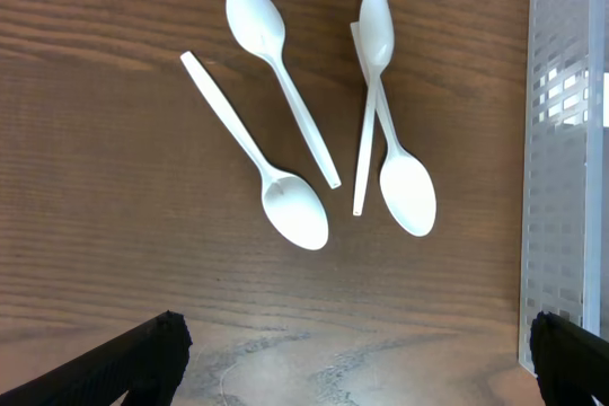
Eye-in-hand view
(1) Distance the end effector must still advance to draw level with the white utensil at (x=293, y=209)? Give it in mm.
Solution: ~157 mm
(2) Compute the lateral displacement of the white utensil at (x=293, y=209) from the center of the fingertips. Give it in mm.
Solution: left by 43 mm
